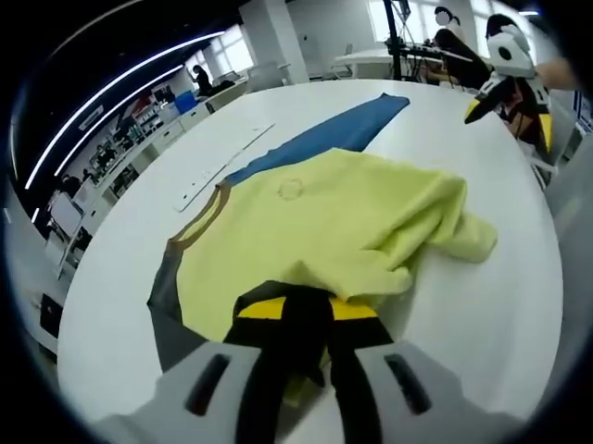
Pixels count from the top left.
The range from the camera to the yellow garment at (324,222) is 0.190 m.
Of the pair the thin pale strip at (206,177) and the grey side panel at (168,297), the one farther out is the thin pale strip.
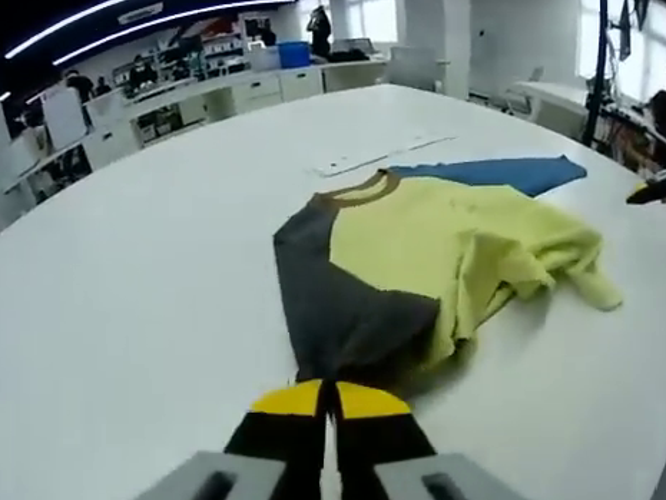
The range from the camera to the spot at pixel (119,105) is 1.505 m.
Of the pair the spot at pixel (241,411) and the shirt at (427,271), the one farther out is the shirt at (427,271).
